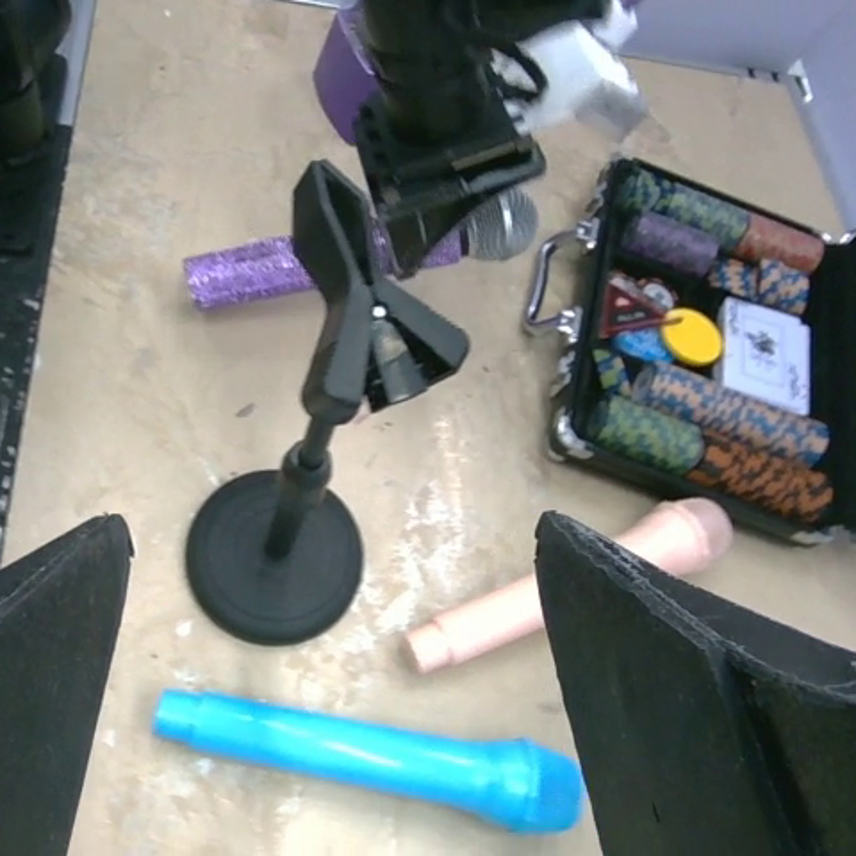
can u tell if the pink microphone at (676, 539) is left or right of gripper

Right, that's it.

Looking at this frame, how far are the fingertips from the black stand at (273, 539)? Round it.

About 30 centimeters from the black stand at (273, 539).

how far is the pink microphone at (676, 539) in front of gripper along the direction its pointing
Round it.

Approximately 21 centimeters.

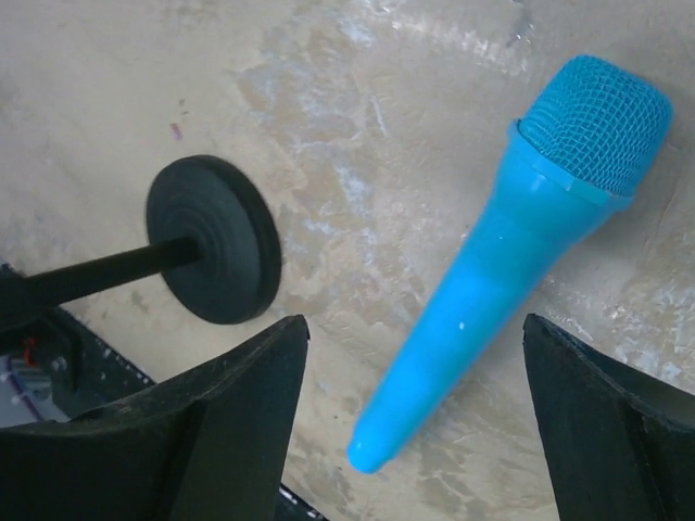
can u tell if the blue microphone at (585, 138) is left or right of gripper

Right, that's it.

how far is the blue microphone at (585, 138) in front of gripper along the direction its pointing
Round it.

Approximately 4 centimeters.

